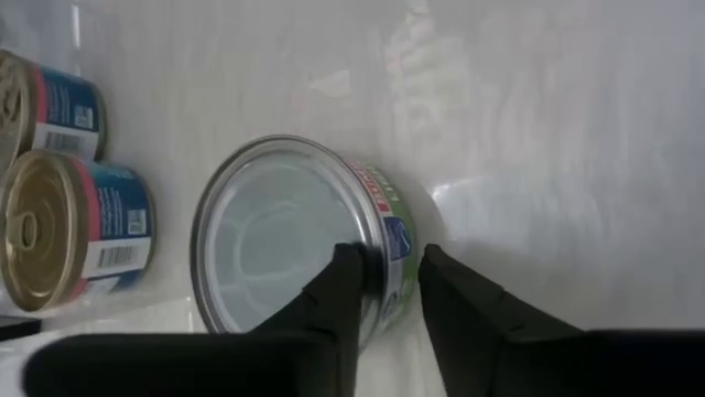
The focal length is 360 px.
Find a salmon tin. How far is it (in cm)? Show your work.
Location: (77, 220)
Edge pixels: (77, 158), (77, 297)
Apparent span = 297 - 158 = 139 px
True span ≈ 7.4 cm
Distance from the camera = focal length * true span / apparent span = 360 * 7.4 / 139 = 19.2 cm
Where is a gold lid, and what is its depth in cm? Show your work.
Location: (40, 227)
Edge pixels: (43, 151), (43, 308)
Apparent span = 308 - 151 = 157 px
True span ≈ 8.1 cm
Distance from the camera = focal length * true span / apparent span = 360 * 8.1 / 157 = 18.6 cm
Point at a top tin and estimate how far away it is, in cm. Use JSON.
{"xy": [284, 205], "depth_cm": 12.0}
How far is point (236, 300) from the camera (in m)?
0.13
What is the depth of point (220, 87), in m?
0.19
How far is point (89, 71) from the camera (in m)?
0.25
